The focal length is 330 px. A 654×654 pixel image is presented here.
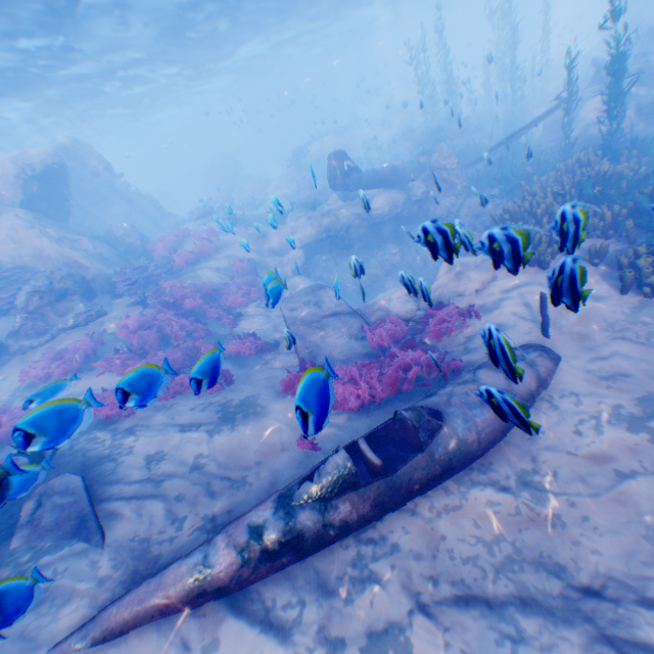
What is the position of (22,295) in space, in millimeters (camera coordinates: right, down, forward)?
(-10677, -1095, 11484)

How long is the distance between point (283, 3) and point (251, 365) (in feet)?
93.9

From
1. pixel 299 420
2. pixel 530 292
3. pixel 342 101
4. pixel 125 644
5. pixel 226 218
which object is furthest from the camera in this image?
pixel 342 101

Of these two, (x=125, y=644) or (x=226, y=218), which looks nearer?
(x=125, y=644)

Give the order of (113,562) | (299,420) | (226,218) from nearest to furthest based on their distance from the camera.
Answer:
(299,420)
(113,562)
(226,218)

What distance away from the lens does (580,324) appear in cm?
681

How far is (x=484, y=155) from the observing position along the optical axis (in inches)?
407

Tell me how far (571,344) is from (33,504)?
9.87m

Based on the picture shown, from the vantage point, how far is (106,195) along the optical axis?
2441cm

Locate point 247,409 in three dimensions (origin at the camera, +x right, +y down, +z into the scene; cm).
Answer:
(-179, 186, 739)

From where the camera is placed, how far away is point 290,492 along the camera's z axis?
4582 mm

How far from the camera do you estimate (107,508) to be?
16.9 feet

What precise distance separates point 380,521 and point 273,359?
6261mm

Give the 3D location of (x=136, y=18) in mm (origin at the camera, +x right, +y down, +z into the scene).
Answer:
(-10363, -16753, 17781)

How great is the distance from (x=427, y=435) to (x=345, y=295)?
1475 cm

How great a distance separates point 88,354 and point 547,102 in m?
30.6

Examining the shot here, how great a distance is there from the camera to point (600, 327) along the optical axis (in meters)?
6.65

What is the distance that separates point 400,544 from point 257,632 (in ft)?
6.56

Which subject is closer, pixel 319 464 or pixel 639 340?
pixel 319 464

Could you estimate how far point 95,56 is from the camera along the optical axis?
795 inches

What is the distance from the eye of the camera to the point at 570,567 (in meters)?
3.92

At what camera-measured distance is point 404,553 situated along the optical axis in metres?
4.33
